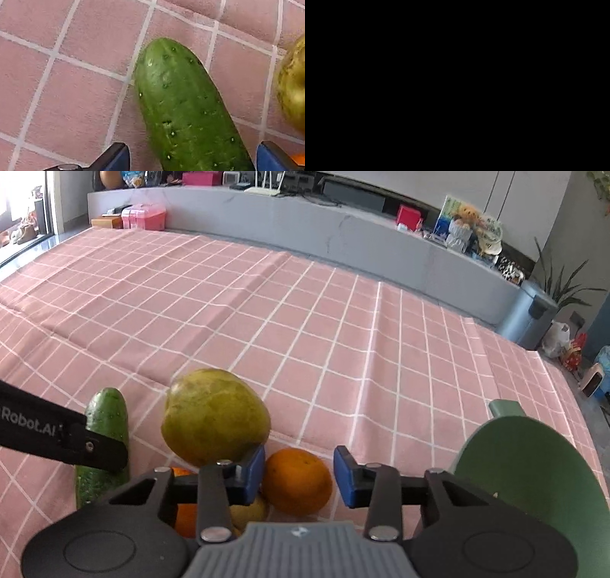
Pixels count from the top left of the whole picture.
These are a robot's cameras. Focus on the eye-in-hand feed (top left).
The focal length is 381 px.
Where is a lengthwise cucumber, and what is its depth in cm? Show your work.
Location: (191, 127)
Opposite edges: (163, 170), (238, 133)
Size in pixels = √((238 - 163)² + (170 - 133)²) = 84 px
Real size ≈ 3.6 cm
Depth = focal length × real size / size in pixels = 381 × 3.6 / 84 = 16.3 cm
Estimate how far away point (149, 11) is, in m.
0.207
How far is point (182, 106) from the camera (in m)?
0.159
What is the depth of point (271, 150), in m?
0.130
